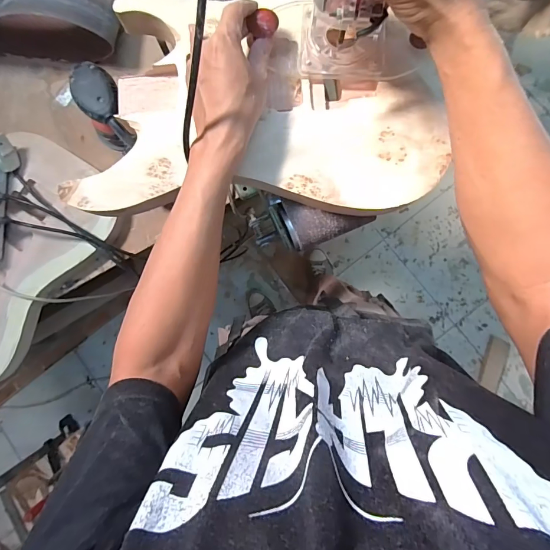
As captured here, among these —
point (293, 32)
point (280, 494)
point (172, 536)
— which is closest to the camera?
point (172, 536)

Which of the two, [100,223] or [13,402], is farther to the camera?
[13,402]

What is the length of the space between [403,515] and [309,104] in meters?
0.359

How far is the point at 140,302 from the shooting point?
1.086 ft

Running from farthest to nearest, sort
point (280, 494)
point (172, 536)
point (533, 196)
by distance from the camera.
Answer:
point (533, 196)
point (280, 494)
point (172, 536)

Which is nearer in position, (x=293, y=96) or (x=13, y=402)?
(x=293, y=96)

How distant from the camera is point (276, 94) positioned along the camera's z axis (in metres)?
0.402

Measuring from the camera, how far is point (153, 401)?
297 millimetres

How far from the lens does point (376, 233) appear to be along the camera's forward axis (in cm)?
138.9

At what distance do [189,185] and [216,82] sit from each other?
0.099 metres

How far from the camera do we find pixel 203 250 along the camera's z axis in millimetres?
338

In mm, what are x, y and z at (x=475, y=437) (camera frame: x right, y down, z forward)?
(117, 93, 236)

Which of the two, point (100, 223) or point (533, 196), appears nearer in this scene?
point (533, 196)

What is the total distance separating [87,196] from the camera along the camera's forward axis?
15.32 inches

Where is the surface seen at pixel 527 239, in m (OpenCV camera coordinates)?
(0.194, -0.030, 0.295)

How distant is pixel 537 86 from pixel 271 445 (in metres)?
1.715

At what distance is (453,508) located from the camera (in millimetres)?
196

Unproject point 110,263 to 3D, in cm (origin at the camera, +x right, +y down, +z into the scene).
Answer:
(-32.6, -2.7, 69.9)

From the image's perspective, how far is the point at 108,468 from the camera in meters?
0.249

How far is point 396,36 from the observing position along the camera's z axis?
372mm

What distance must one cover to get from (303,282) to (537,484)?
46.94 inches

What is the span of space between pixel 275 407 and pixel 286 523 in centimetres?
11.8

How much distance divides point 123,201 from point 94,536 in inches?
11.53
